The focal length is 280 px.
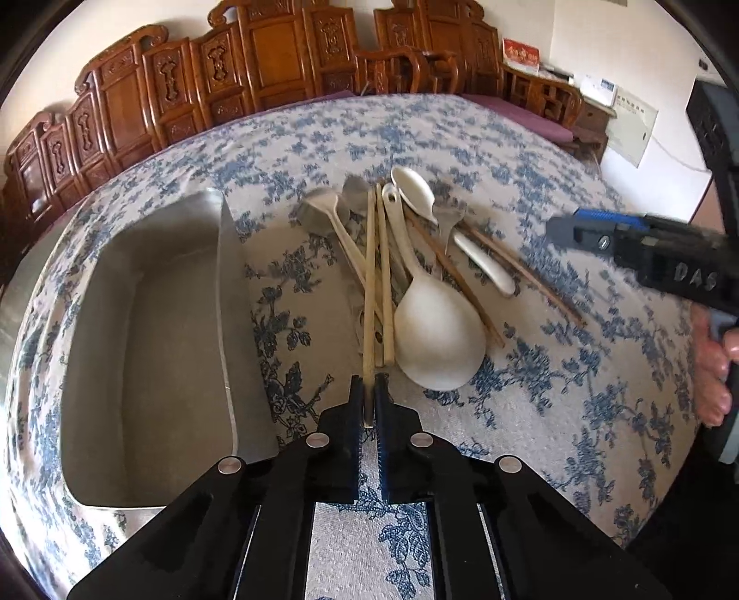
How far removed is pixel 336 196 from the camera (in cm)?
19.9

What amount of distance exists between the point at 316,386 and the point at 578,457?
0.159 metres

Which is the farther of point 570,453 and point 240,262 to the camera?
point 240,262

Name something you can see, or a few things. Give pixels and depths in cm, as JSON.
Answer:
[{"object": "large white ladle", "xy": [437, 339], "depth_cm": 14.0}, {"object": "pale chopstick", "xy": [370, 277], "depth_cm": 17.0}, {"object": "rectangular metal tray", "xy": [153, 323], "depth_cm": 17.1}]

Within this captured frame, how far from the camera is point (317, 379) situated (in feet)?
0.494

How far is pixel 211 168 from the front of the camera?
32.4 cm

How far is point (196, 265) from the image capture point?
202 millimetres

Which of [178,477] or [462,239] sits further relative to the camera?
[462,239]

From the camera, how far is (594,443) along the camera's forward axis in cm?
11.7

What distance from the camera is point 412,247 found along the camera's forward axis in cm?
20.7

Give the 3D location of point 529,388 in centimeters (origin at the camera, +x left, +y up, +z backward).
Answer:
(-9.3, -4.3, -14.2)

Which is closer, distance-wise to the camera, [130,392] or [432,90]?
[130,392]

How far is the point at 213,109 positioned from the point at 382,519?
135.1 cm

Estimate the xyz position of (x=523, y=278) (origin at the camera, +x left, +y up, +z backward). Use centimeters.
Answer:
(-11.7, 2.7, -19.0)

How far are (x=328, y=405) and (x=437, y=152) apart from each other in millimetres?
326

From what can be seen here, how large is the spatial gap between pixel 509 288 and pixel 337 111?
48.1 cm

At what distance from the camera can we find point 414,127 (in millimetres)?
375

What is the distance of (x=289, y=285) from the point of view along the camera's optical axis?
0.190 meters
